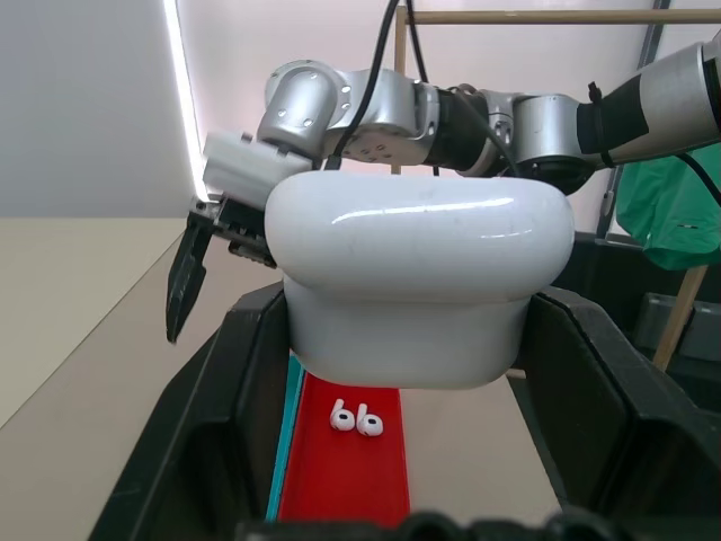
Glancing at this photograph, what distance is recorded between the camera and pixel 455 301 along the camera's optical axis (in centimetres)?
8.1

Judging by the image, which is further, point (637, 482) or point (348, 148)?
point (348, 148)

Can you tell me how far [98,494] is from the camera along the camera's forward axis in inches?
10.66

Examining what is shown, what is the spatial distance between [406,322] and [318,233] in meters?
0.026

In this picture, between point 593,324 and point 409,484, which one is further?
point 409,484

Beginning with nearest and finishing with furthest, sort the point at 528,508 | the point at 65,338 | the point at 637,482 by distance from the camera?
the point at 637,482 → the point at 528,508 → the point at 65,338

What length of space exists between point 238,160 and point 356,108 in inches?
3.65

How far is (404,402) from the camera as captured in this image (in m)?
0.341

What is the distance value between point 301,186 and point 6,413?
15.09 inches

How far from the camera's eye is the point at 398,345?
0.090 m

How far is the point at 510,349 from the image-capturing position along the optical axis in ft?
0.295

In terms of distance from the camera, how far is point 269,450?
0.248ft

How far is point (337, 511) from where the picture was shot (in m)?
0.255

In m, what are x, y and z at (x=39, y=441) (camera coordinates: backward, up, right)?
(-0.310, -0.119, -0.228)

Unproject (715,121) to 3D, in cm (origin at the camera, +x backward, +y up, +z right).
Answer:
(-27.1, 9.6, 22.2)

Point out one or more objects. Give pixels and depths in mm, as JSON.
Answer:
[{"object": "case", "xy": [417, 271], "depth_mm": 76}]

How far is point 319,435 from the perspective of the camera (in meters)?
0.307

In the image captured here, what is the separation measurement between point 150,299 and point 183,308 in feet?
0.798
